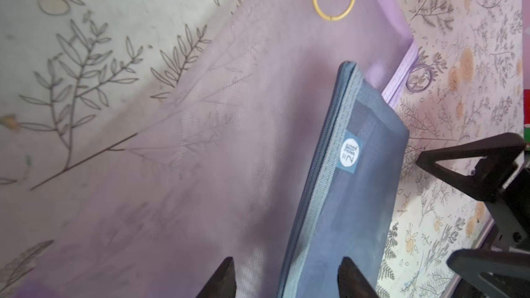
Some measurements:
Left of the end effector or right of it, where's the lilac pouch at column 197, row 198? The lilac pouch at column 197, row 198? left.
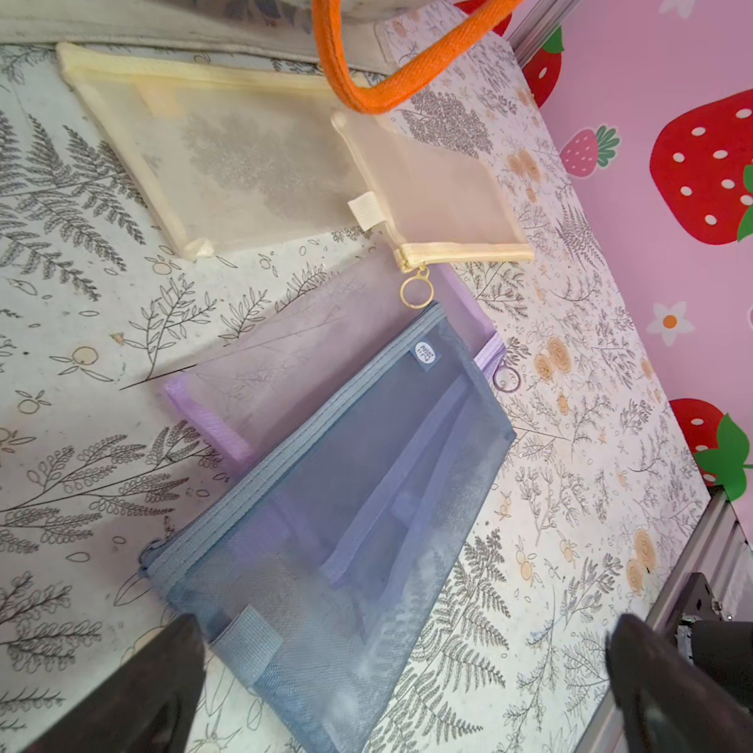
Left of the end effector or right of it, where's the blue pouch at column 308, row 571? The blue pouch at column 308, row 571? left.
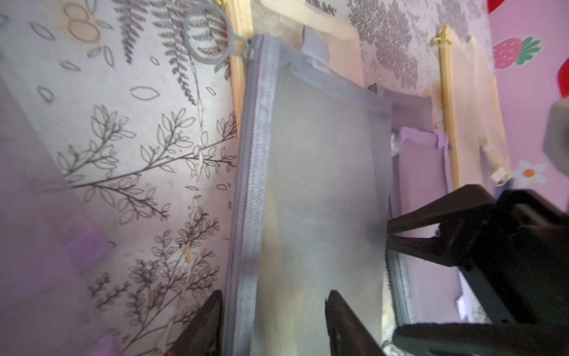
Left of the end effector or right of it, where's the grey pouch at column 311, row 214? The grey pouch at column 311, row 214? right.
